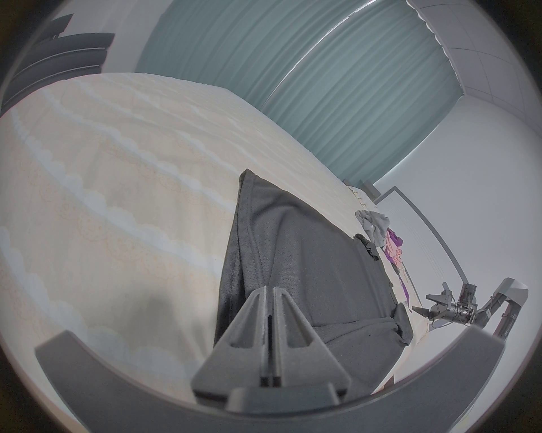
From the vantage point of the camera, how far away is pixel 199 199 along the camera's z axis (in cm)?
14.2

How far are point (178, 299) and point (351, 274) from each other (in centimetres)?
27.3

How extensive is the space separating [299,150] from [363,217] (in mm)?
508

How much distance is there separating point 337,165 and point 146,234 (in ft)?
6.266

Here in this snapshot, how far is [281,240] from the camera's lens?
175 mm

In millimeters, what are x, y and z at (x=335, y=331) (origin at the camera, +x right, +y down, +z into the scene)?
(74, 131, 133)

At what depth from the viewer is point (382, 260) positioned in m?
0.584

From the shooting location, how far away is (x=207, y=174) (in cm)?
17.2

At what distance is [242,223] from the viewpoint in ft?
0.511

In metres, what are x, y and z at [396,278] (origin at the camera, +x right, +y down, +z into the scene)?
(0.674, 0.331, 0.595)

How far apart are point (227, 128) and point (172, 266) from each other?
0.335 meters

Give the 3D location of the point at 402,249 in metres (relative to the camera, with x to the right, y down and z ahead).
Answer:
(1.262, 0.308, 1.088)

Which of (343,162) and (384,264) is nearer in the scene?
(384,264)

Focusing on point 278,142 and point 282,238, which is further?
point 278,142

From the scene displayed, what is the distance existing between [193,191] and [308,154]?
993 mm

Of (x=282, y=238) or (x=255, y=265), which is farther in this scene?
(x=282, y=238)

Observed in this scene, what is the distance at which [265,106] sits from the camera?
1.229m

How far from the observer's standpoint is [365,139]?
1389mm

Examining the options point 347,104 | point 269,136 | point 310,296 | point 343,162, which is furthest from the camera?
point 343,162

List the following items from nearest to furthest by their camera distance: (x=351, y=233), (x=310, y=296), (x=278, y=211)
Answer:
(x=310, y=296)
(x=278, y=211)
(x=351, y=233)

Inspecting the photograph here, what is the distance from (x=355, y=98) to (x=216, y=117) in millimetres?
1582

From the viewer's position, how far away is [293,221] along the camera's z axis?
21.8 cm

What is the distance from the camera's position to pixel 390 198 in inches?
56.66
